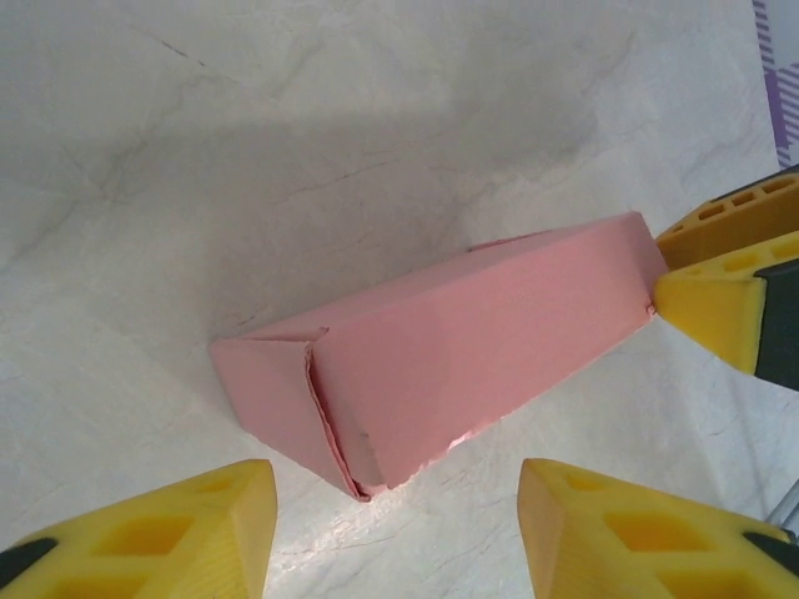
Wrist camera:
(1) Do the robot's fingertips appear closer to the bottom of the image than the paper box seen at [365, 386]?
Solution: yes
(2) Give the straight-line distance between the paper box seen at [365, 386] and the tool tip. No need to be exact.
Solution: ~3 centimeters
